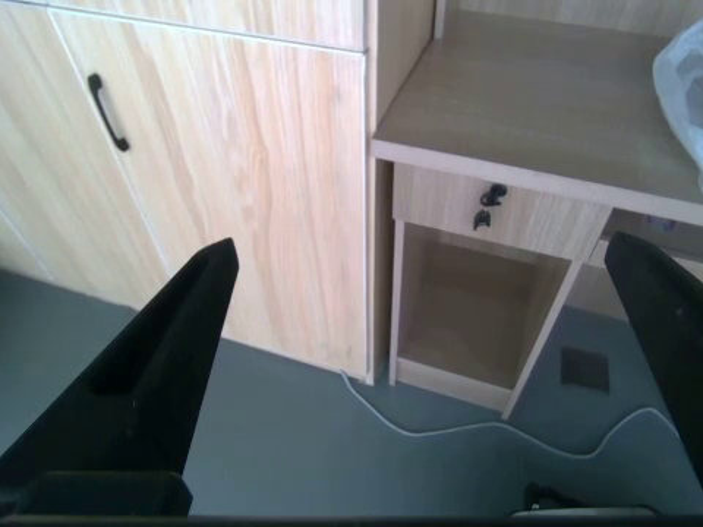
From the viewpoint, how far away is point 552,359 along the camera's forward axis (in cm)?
106.0

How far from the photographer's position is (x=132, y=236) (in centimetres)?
89.5

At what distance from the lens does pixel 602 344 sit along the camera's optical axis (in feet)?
3.524

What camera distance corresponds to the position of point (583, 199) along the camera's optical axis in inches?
21.76

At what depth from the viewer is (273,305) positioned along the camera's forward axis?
0.898 m

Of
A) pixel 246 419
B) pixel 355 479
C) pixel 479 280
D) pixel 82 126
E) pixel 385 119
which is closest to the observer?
pixel 385 119

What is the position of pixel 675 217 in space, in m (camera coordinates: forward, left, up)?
(0.530, -0.367, 0.052)

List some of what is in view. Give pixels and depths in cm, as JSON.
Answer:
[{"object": "cabinet", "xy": [230, 161], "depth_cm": 68.7}, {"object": "floor", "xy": [331, 439], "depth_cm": 96.7}]

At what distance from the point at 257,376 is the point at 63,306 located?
505 mm

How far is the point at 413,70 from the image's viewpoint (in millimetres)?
701

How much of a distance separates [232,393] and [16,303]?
23.03 inches

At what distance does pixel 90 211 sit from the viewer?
0.884m

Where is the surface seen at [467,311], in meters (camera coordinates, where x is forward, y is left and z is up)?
(1.032, -0.251, -0.104)

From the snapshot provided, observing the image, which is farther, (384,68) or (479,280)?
(479,280)

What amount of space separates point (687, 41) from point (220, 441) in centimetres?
102.9

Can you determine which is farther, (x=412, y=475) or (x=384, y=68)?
(x=412, y=475)

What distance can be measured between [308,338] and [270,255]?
220 mm

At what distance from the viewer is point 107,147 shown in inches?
29.49
